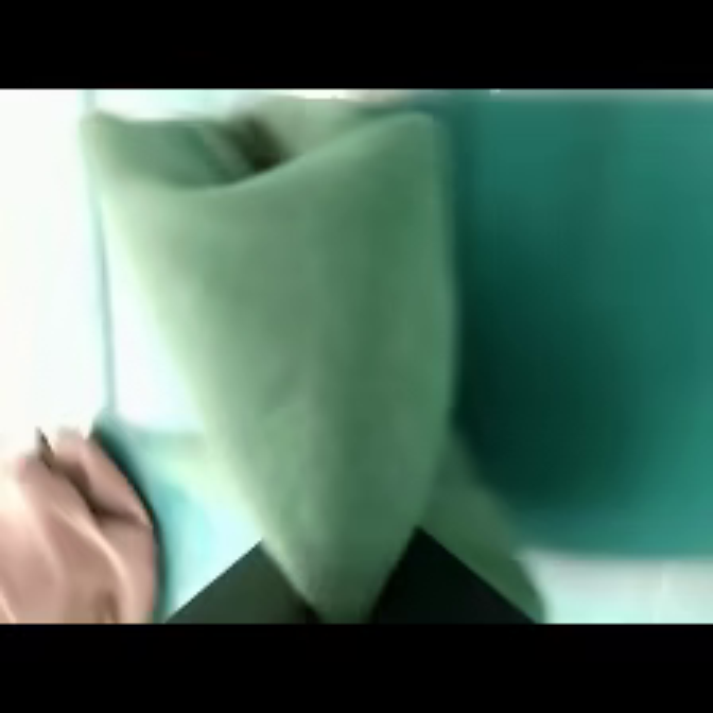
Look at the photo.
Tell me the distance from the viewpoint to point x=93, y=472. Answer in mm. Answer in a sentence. Its depth is about 601 millimetres.
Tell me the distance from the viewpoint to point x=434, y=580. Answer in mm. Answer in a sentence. Its depth is about 141 millimetres.
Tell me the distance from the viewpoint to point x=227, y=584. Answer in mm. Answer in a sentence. Its depth is about 139 millimetres.
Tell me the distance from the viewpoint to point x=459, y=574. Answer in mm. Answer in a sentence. Its depth is about 144 millimetres.
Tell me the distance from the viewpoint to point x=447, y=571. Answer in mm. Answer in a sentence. Its depth is about 145 millimetres.
